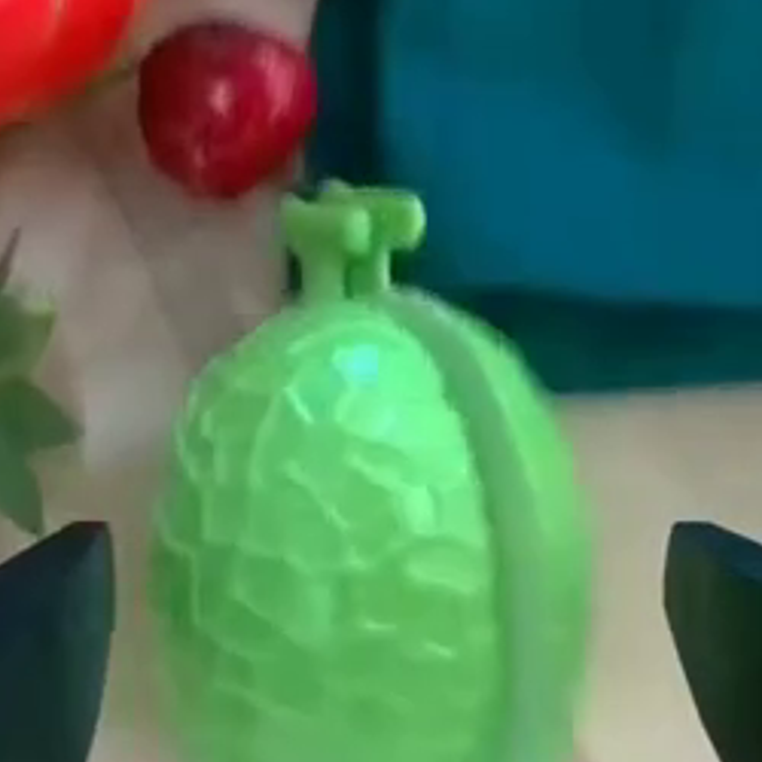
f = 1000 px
[request] If the camera pans steadily, which direction, right or left, makes the small red strawberry located at (224, 74) drop out of view soonest?
[reply] right
[request] If this photo were mirrored left to right, would the small red strawberry located at (224, 74) end up on the left half?
[reply] no
